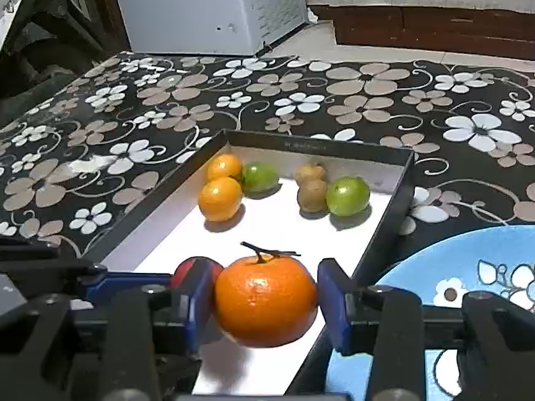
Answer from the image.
For the larger green fruit at [349, 194], the width is 3.2 cm.
The direct distance between the flowered cloth at [64, 171] and the larger green fruit at [349, 194] works out to 34.0 cm.
